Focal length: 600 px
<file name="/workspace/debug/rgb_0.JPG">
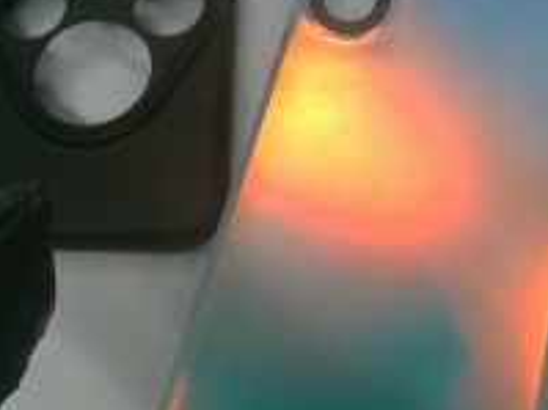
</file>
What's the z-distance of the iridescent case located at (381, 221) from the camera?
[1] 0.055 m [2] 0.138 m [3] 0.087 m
[2]
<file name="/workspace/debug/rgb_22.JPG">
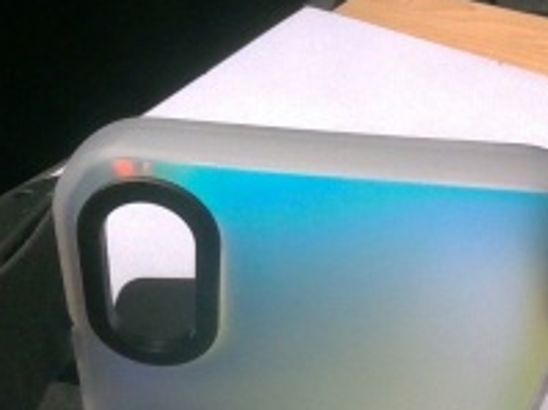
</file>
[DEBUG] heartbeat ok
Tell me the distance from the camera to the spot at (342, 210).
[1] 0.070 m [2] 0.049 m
[1]
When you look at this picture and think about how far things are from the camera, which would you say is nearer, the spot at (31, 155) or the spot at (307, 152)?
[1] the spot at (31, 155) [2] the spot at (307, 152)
[2]
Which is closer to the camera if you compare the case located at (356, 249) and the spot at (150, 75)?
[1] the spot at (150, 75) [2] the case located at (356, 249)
[2]
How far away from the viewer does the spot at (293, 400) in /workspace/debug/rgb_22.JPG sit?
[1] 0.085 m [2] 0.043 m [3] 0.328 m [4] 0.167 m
[1]
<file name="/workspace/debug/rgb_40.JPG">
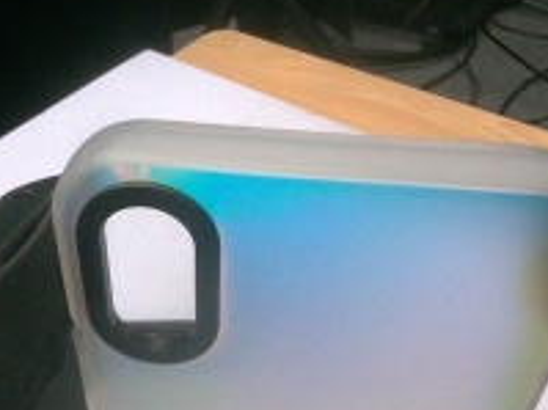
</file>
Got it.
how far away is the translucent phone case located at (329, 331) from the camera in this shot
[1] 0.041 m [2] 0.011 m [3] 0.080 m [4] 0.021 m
[3]
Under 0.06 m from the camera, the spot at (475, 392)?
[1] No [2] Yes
[1]
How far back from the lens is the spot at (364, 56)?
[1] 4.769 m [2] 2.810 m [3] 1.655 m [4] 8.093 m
[3]
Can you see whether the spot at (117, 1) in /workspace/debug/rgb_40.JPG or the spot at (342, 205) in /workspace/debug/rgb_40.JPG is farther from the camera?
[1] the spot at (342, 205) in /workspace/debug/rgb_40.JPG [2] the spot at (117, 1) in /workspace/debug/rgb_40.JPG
[2]
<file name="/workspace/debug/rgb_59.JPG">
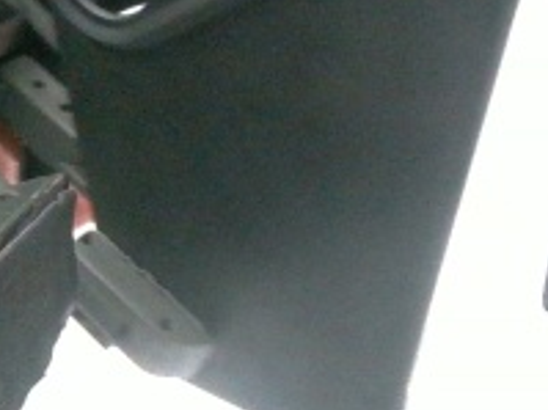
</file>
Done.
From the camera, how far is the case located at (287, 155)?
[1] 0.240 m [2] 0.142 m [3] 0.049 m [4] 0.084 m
[4]
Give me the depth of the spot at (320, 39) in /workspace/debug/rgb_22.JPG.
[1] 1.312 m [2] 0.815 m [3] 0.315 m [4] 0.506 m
[4]
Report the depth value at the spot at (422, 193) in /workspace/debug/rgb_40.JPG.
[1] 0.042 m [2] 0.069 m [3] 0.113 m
[2]
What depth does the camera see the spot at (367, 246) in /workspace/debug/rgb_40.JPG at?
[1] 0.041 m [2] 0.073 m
[2]
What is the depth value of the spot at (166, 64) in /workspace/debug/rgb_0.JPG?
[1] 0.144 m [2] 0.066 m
[1]
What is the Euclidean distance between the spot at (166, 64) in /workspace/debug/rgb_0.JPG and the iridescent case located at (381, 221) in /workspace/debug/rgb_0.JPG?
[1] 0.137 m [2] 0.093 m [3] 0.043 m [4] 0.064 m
[4]
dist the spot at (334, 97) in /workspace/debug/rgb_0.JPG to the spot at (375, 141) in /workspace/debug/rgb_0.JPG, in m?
0.015 m
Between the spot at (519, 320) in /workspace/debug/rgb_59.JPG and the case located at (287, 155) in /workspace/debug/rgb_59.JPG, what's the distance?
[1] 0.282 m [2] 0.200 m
[2]
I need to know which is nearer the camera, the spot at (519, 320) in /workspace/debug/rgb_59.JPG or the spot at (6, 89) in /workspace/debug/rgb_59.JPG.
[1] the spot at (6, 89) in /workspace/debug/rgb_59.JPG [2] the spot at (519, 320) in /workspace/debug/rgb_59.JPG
[1]
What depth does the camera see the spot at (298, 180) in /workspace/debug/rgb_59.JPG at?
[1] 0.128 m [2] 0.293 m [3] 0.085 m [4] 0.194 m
[3]
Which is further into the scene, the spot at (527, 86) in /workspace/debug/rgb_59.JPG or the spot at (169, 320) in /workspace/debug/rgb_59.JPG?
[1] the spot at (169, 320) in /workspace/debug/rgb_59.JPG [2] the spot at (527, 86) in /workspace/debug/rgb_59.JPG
[2]
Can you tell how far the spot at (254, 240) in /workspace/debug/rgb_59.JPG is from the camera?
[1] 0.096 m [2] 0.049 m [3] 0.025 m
[1]
